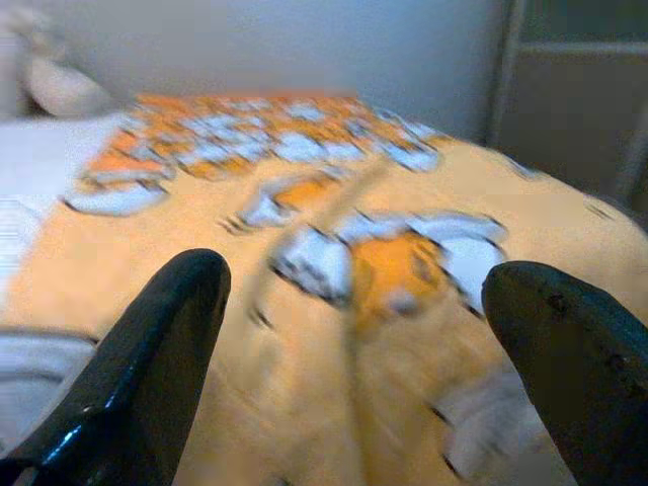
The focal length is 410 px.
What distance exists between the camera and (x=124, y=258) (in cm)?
45.6

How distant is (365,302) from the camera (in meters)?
0.425

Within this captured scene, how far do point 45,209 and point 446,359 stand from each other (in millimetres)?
604

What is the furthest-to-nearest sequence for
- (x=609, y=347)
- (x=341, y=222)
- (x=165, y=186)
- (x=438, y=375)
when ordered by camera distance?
1. (x=165, y=186)
2. (x=341, y=222)
3. (x=438, y=375)
4. (x=609, y=347)

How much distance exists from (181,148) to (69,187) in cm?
23.8

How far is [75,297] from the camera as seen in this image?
40.9cm

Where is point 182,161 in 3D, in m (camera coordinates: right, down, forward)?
(-0.262, -0.146, 0.762)

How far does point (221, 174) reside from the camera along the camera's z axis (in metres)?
0.699

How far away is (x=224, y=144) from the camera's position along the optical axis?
0.891 m

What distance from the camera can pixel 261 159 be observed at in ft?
2.593

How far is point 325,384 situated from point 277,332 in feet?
0.213

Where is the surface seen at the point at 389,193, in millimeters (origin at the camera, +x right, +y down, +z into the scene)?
(100, -69, 618)

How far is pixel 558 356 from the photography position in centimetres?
7.6

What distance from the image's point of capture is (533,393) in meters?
0.087

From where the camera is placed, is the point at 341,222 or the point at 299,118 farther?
the point at 299,118

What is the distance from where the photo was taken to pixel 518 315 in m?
0.089

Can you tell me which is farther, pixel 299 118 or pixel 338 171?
pixel 299 118

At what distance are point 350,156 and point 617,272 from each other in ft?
1.551

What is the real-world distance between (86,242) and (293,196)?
0.272m

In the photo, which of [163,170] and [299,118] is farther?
[299,118]

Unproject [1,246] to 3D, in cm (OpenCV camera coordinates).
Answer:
(-40.2, 0.8, 50.9)

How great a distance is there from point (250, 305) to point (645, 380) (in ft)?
1.202

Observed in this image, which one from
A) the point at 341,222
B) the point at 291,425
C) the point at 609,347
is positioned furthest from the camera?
the point at 341,222
